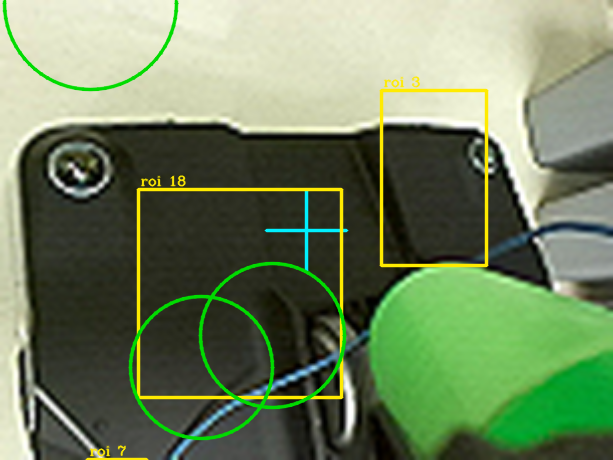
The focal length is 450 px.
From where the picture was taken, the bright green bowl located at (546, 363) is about 13.2 centimetres away.
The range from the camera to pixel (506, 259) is 61.1 centimetres.
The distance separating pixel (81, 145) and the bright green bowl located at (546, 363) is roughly 43.4 centimetres.
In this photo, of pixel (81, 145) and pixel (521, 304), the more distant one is pixel (81, 145).
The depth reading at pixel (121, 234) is 42.7 centimetres.
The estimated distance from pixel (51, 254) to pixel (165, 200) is 11.1 centimetres.
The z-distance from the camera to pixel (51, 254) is 40.4 centimetres.
